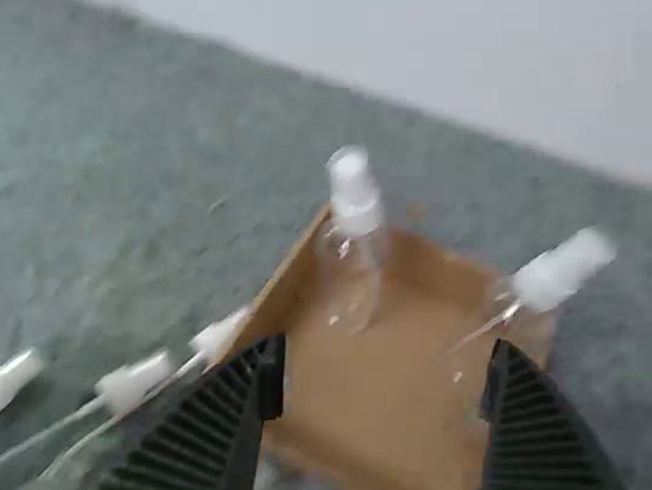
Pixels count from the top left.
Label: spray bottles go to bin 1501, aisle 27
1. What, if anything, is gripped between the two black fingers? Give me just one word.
Nothing
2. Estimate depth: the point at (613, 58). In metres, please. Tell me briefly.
The point at (613, 58) is at a depth of 0.463m.
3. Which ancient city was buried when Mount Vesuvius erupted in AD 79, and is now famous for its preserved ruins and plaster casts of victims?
That city was Pompeii.
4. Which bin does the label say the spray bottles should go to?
The label says they should go to bin 1501.
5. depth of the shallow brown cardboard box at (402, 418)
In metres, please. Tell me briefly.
The range from the camera to the shallow brown cardboard box at (402, 418) is 0.379m.
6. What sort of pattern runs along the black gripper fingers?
Parallel raised ridges
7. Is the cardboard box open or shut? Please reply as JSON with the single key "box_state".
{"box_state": "open"}
